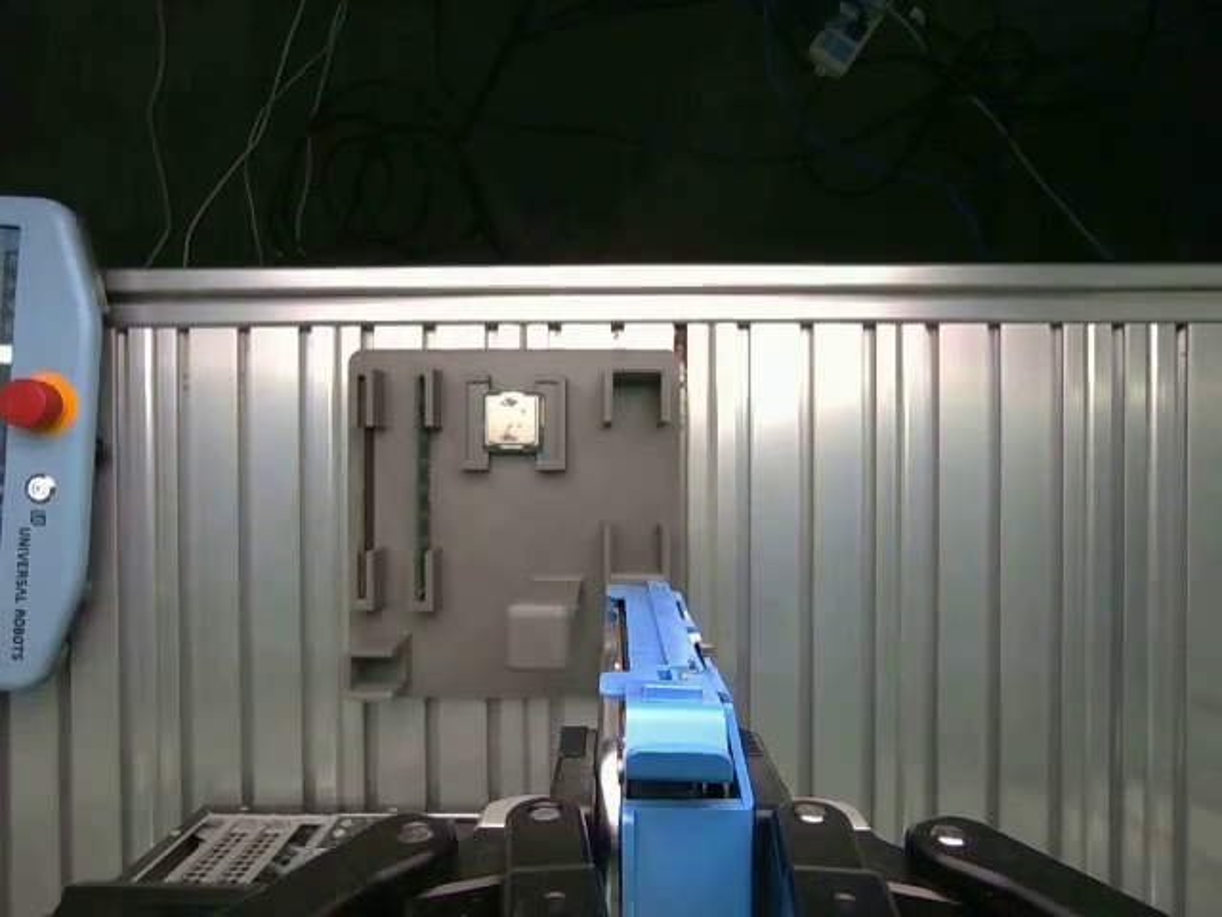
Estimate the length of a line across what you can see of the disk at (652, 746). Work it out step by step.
Actual span: about 2.5 cm
Endpoints: (600, 746), (745, 746)
Span in the image = 745 - 600 = 145 px
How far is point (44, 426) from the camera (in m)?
0.437
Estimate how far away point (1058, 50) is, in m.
1.279
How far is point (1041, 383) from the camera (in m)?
0.477
